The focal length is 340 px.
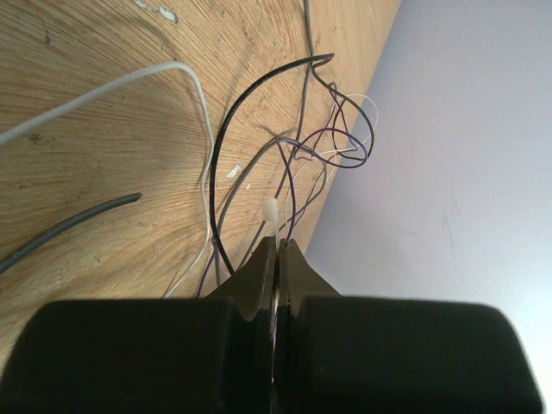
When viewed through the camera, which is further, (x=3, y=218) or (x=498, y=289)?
(x=498, y=289)

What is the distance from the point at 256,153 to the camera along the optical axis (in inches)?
9.00

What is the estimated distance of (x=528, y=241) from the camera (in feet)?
2.193

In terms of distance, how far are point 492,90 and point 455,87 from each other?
6.6 centimetres

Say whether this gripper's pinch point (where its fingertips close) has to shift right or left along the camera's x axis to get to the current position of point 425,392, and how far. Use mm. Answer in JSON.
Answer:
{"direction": "right", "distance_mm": 19}

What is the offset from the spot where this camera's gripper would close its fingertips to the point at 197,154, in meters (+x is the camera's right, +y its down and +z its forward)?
(-0.030, -0.043, 0.007)

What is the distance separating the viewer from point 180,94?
0.127 m

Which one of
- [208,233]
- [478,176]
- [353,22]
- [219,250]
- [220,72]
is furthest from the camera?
[478,176]

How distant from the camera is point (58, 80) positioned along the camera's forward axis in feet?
0.265

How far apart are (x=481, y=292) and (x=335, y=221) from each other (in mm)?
343

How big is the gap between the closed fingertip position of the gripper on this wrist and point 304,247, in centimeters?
54.8

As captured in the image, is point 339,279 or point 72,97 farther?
point 339,279

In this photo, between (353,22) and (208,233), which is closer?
(208,233)

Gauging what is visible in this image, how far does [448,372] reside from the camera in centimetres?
3.0

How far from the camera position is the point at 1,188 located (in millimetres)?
79

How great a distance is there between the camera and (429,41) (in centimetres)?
66.1

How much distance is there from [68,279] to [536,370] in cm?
90.5

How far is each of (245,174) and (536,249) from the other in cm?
70.6

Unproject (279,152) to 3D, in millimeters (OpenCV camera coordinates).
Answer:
(2, -46, 277)

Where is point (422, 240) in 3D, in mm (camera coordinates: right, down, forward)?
(316, 69, 730)

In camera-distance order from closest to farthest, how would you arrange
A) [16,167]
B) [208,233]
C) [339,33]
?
[16,167], [208,233], [339,33]

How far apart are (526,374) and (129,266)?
140 mm

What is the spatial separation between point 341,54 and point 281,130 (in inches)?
5.61

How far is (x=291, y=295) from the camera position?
81 mm

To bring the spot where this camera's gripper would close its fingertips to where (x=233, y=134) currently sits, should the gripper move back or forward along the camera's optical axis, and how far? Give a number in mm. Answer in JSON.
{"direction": "forward", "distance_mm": 34}

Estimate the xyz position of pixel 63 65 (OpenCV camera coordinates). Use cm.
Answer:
(-5.1, -3.4, 8.0)

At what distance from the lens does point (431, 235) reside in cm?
72.2
